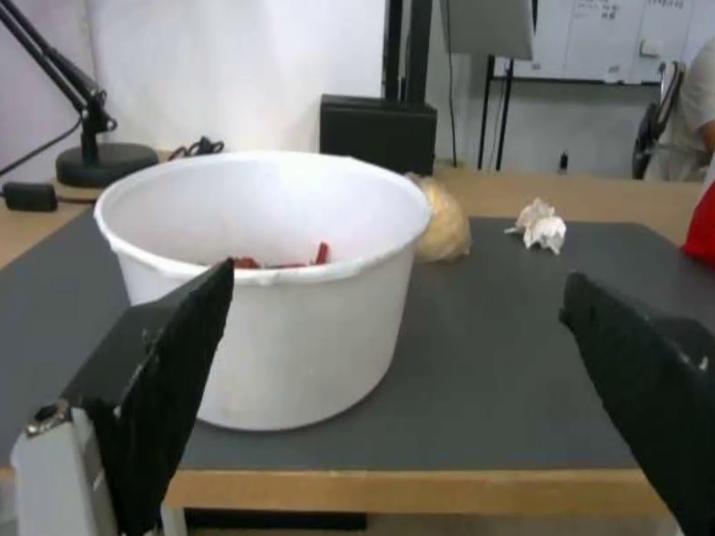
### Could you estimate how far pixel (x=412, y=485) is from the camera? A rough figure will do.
10 in

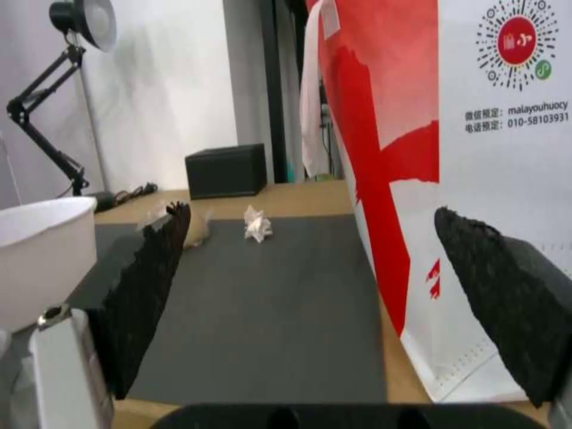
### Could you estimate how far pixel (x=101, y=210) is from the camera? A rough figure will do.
34 in

